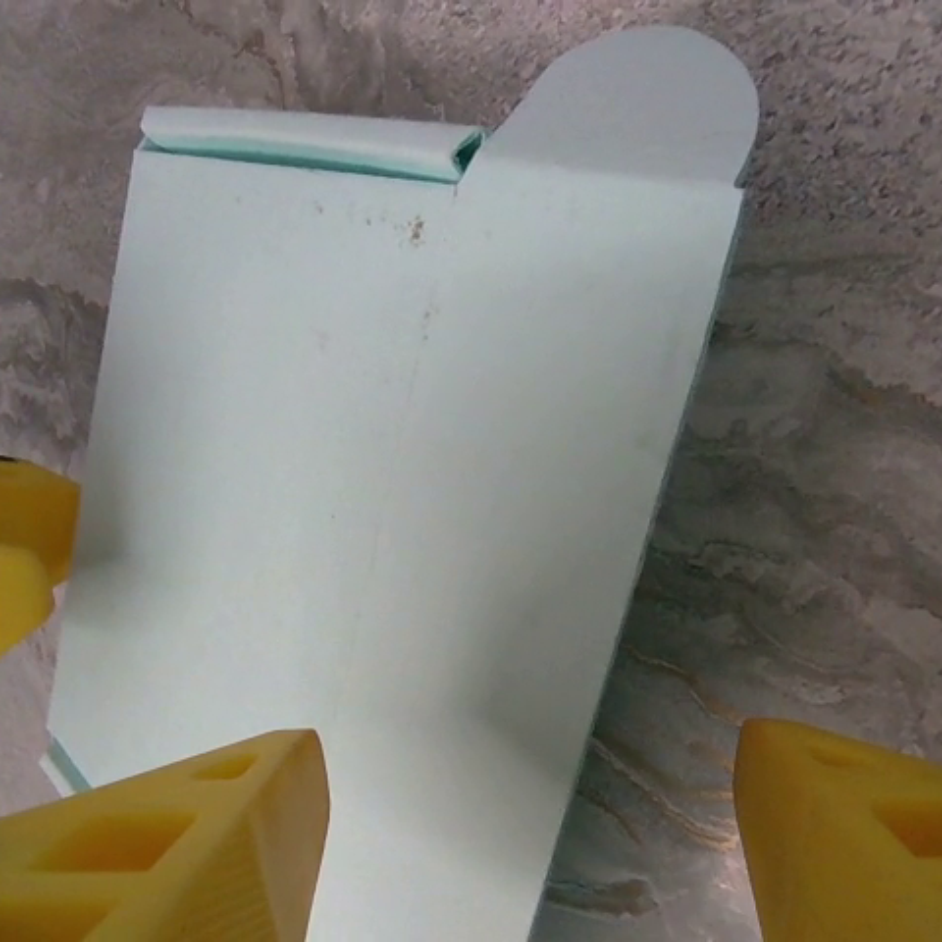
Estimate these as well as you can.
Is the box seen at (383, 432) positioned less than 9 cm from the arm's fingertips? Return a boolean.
True
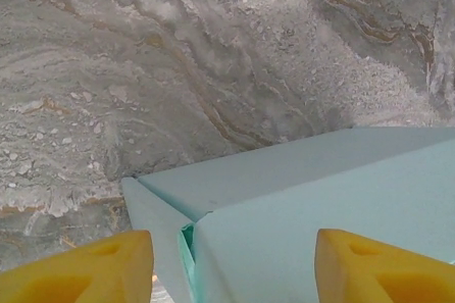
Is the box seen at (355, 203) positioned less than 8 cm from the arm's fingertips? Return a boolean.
True
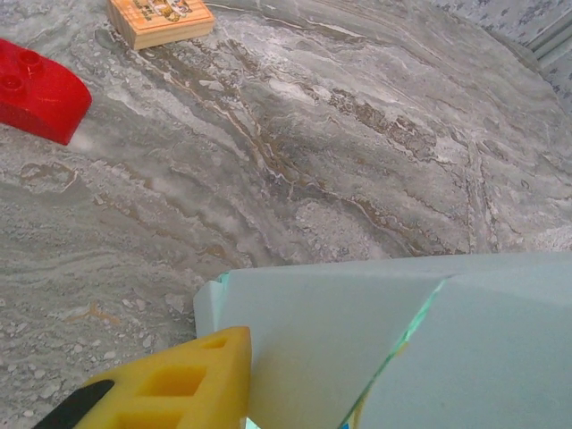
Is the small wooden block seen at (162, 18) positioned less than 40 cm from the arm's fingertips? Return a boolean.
True
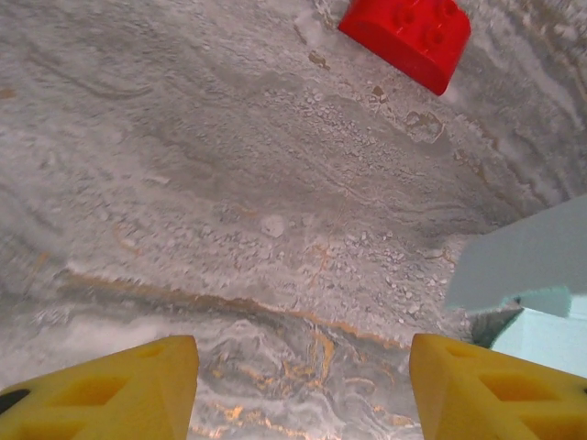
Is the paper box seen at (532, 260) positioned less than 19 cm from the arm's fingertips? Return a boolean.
True
